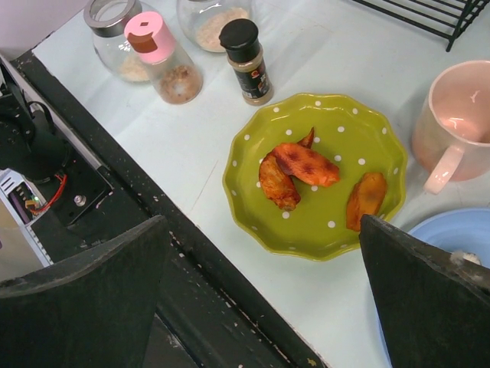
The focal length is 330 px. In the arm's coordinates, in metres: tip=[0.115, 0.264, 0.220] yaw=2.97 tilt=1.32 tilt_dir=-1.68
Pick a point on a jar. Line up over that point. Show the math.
Jar: pixel (204, 15)
Spot straight below the gripper: (311, 285)
Error right in the image ≈ -0.117 m
Error up in the image ≈ 0.346 m
Image right, in the arm's axes = (cos(yaw), sin(yaw)) = (cos(2.97), sin(2.97)) = (-0.985, 0.171)
Image up, in the arm's axes = (-sin(yaw), cos(yaw)) = (-0.171, -0.985)
Move = error right × image right + error up × image up = -0.117 × (-0.985, 0.171) + 0.346 × (-0.171, -0.985) = (0.056, -0.361) m
Goal = tip + move = (0.115, 0.264) + (0.056, -0.361) = (0.171, -0.097) m
Length of the move = √(0.056² + (-0.361)²) = 0.365 m
Already lined up (within 0.02 m)? 0.365 ≥ 0.02, so no
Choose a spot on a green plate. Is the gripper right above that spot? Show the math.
Green plate: pixel (306, 233)
Spot straight below the gripper: (311, 285)
Error right in the image ≈ -0.001 m
Error up in the image ≈ 0.051 m
Image right, in the arm's axes = (cos(yaw), sin(yaw)) = (cos(2.97), sin(2.97)) = (-0.985, 0.171)
Image up, in the arm's axes = (-sin(yaw), cos(yaw)) = (-0.171, -0.985)
Move = error right × image right + error up × image up = -0.001 × (-0.985, 0.171) + 0.051 × (-0.171, -0.985) = (-0.008, -0.050) m
Goal = tip + move = (0.115, 0.264) + (-0.008, -0.050) = (0.107, 0.214) m
Length of the move = √((-0.008)² + (-0.050)²) = 0.051 m
Lined up (within 0.02 m)? 0.051 ≥ 0.02, so no
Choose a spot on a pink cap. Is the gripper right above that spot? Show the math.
Pink cap: pixel (148, 34)
Spot straight below the gripper: (311, 285)
Error right in the image ≈ -0.149 m
Error up in the image ≈ 0.251 m
Image right, in the arm's axes = (cos(yaw), sin(yaw)) = (cos(2.97), sin(2.97)) = (-0.985, 0.171)
Image up, in the arm's axes = (-sin(yaw), cos(yaw)) = (-0.171, -0.985)
Move = error right × image right + error up × image up = -0.149 × (-0.985, 0.171) + 0.251 × (-0.171, -0.985) = (0.104, -0.273) m
Goal = tip + move = (0.115, 0.264) + (0.104, -0.273) = (0.219, -0.009) m
Length of the move = √(0.104² + (-0.273)²) = 0.292 m
Lined up (within 0.02 m)? 0.292 ≥ 0.02, so no
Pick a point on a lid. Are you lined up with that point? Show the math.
Lid: pixel (239, 36)
Spot straight below the gripper: (311, 285)
Error right in the image ≈ -0.048 m
Error up in the image ≈ 0.231 m
Image right, in the arm's axes = (cos(yaw), sin(yaw)) = (cos(2.97), sin(2.97)) = (-0.985, 0.171)
Image up, in the arm's axes = (-sin(yaw), cos(yaw)) = (-0.171, -0.985)
Move = error right × image right + error up × image up = -0.048 × (-0.985, 0.171) + 0.231 × (-0.171, -0.985) = (0.008, -0.236) m
Goal = tip + move = (0.115, 0.264) + (0.008, -0.236) = (0.123, 0.028) m
Length of the move = √(0.008² + (-0.236)²) = 0.236 m
Lined up (within 0.02 m)? 0.236 ≥ 0.02, so no
